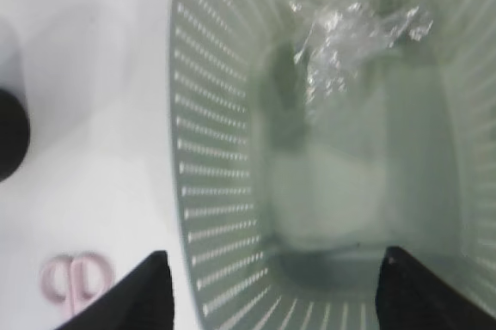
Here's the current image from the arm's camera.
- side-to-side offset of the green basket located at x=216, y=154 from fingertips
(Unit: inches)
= left: 1.2
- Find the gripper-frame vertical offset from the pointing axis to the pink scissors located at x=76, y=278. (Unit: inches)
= down: 4.7
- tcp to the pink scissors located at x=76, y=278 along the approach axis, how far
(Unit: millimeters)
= 147
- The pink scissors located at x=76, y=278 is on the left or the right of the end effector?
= left
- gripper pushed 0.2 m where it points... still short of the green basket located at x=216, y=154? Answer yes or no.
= no
